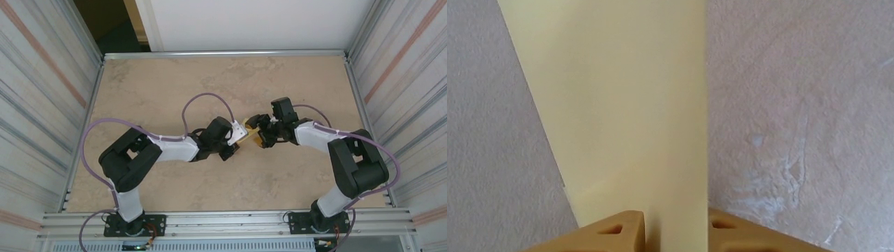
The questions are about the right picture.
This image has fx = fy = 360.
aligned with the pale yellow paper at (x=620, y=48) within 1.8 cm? No.
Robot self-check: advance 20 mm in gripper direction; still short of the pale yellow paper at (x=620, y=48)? Yes.
